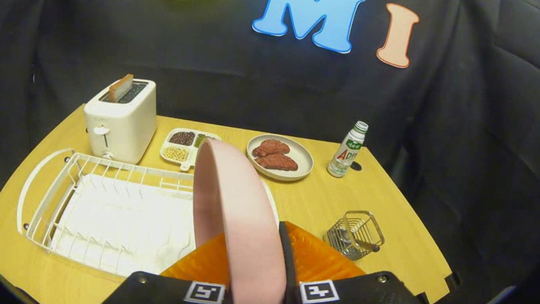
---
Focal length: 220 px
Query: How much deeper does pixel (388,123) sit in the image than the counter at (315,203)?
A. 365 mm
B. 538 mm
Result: A
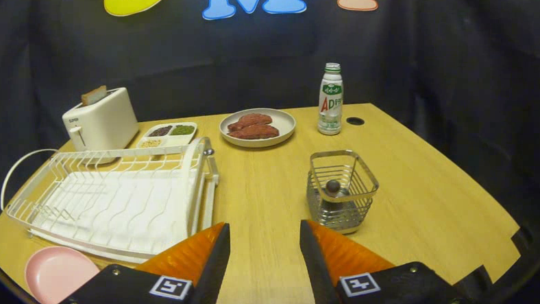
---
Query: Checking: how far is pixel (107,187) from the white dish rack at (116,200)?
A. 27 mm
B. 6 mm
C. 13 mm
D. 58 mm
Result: D
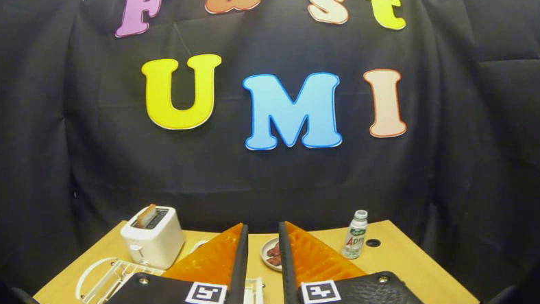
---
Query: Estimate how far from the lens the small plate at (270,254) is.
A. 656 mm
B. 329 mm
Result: A
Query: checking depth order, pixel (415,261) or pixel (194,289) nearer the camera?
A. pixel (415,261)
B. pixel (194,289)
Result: B
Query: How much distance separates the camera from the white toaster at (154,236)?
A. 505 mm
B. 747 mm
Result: A
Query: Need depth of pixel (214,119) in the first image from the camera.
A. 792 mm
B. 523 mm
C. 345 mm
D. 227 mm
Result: A
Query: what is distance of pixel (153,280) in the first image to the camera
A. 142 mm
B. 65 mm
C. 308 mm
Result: B
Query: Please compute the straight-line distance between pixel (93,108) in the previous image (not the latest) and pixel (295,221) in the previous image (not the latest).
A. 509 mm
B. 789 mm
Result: A
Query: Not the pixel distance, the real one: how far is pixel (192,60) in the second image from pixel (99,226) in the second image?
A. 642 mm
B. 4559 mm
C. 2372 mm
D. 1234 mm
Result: A
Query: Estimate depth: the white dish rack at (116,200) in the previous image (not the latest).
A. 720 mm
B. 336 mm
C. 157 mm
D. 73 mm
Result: B
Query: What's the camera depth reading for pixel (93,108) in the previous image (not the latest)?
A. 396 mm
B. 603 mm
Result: A
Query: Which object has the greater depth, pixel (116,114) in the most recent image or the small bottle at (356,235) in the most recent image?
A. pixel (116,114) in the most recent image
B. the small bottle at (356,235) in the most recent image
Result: A
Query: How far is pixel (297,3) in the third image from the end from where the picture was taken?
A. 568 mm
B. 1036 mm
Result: A
